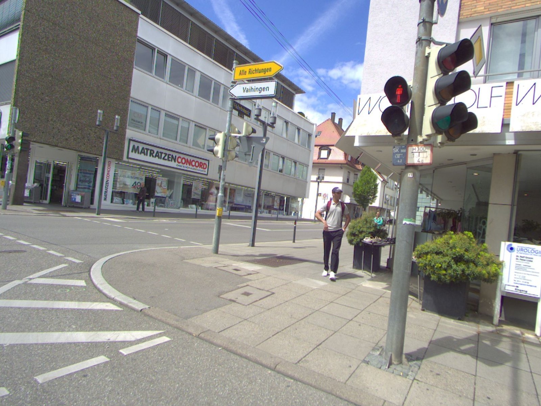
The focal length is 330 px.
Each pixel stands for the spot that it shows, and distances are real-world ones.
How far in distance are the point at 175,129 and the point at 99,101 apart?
5.18 meters

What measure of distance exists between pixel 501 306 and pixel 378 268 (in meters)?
3.20

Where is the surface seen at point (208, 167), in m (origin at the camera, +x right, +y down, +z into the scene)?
(-4.47, -2.45, 24.67)

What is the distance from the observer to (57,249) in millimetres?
7195

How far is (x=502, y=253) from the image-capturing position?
4.87 meters

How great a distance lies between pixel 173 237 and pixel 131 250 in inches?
130

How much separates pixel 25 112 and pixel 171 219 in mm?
7775

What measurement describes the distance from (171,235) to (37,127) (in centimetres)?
918

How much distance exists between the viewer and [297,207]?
3634 cm

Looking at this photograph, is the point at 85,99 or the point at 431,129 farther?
the point at 85,99

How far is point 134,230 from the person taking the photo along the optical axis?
11968mm

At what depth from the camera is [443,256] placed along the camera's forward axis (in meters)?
4.84

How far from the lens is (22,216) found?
43.4 feet

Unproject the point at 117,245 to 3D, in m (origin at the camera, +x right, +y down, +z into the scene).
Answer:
(-3.79, 1.02, 8.56)

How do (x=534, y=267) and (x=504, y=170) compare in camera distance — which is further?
(x=504, y=170)

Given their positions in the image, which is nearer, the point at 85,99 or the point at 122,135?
the point at 85,99

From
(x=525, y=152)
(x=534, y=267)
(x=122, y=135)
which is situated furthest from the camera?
(x=122, y=135)

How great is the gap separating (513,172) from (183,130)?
2069 cm

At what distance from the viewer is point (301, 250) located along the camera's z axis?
1100 centimetres

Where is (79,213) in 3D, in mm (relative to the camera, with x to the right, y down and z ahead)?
(-8804, 491, 16085)

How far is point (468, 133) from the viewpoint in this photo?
10.8ft

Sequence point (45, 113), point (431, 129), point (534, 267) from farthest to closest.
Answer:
point (45, 113)
point (534, 267)
point (431, 129)

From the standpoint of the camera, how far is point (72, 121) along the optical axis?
1706 cm
